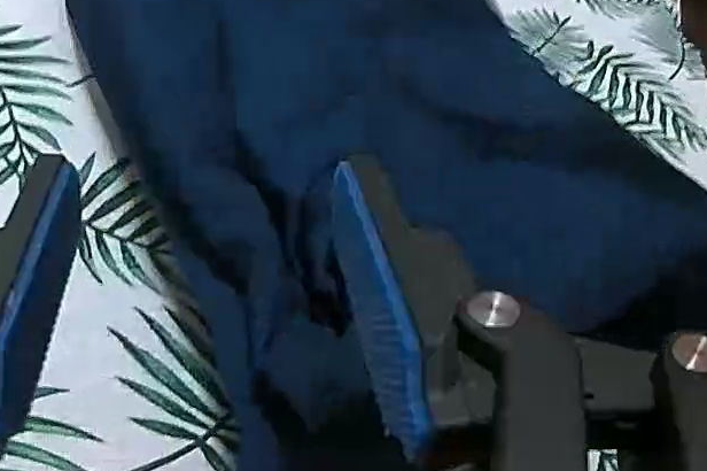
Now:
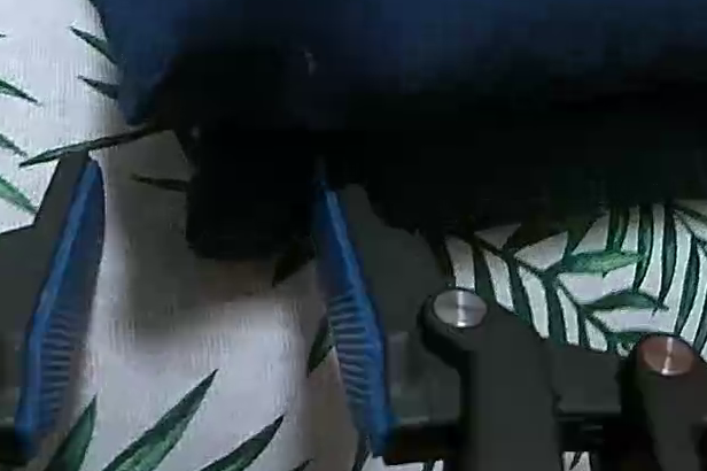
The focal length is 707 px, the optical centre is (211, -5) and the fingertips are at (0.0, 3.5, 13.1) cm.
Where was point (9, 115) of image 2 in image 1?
[85, 453]
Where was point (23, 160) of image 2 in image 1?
out of view
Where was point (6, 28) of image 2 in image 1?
[68, 383]
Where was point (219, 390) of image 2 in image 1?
out of view
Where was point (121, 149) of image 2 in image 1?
[171, 466]
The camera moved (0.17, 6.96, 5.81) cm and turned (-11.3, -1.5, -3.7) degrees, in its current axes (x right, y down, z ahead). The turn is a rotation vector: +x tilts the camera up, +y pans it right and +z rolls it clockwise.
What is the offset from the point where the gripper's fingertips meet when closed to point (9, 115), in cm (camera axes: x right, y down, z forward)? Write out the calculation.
In image 1: (85, 453)
Lens distortion: too large to triangulate
Estimated depth ≈ 13.5 cm
Right of the camera ≈ -4.0 cm
Down from the camera ≈ 2.4 cm
Offset = (right, down, depth) - fingertips = (-4.0, 2.4, 13.5) - (0.0, 3.5, 13.1) = (-4.0, -1.1, 0.4) cm
If I closed now, would that point be between the fingertips? maybe
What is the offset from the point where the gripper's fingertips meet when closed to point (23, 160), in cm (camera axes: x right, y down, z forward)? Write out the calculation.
In image 1: out of view, so can't triangulate
Estimated depth ≈ 12.8 cm
Right of the camera ≈ -3.6 cm
Down from the camera ≈ 3.1 cm
Offset = (right, down, depth) - fingertips = (-3.6, 3.1, 12.8) - (0.0, 3.5, 13.1) = (-3.6, -0.4, -0.3) cm
If I closed now, would that point be between the fingertips? maybe
